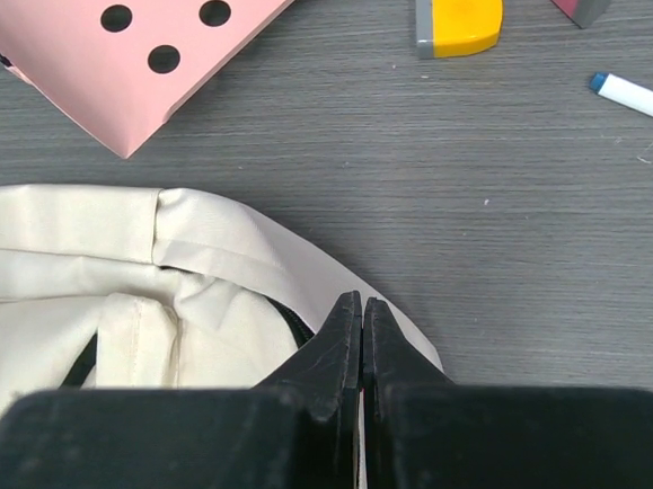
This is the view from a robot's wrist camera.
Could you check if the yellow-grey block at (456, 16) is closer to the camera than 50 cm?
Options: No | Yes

Yes

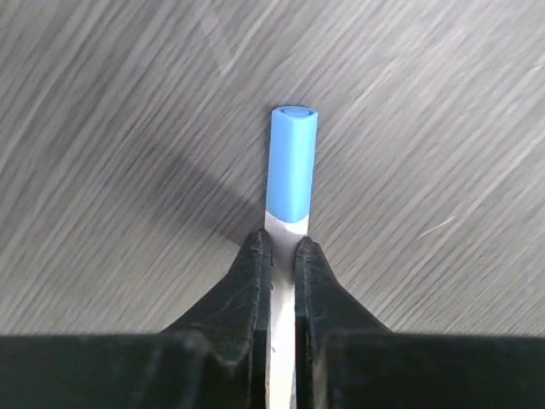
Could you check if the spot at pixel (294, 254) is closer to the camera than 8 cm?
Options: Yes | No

No

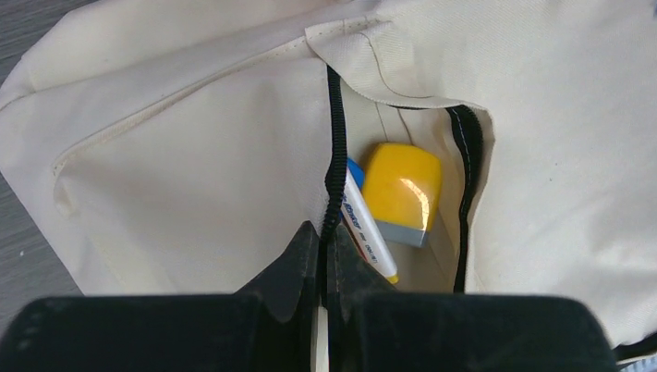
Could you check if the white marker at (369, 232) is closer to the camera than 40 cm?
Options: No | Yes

Yes

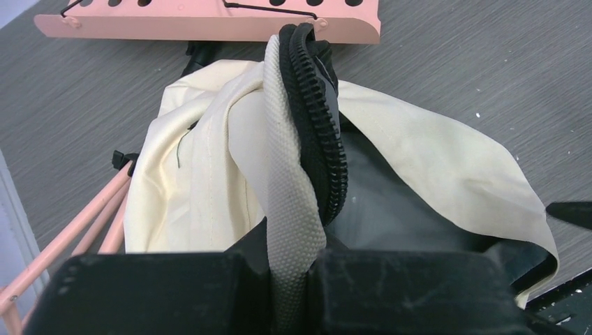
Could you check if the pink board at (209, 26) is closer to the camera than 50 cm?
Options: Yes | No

Yes

